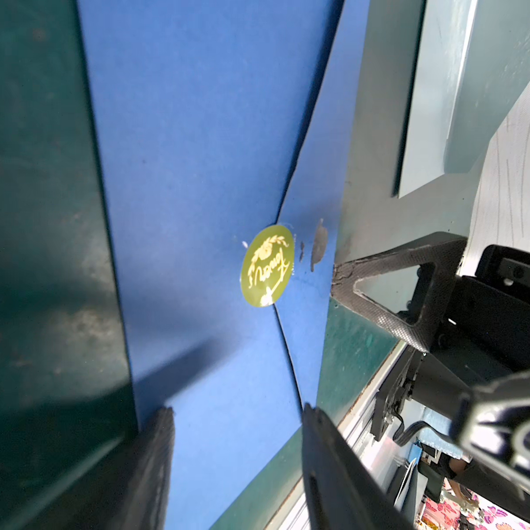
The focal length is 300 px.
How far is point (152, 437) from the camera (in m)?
0.079
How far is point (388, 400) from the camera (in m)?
0.314
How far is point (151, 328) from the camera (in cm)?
8.2
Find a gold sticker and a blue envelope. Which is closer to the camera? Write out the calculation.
Gold sticker: pixel (269, 256), depth ≈ 11.3 cm
Blue envelope: pixel (222, 83), depth ≈ 7.8 cm
Depths: 7.8 < 11.3
Answer: blue envelope
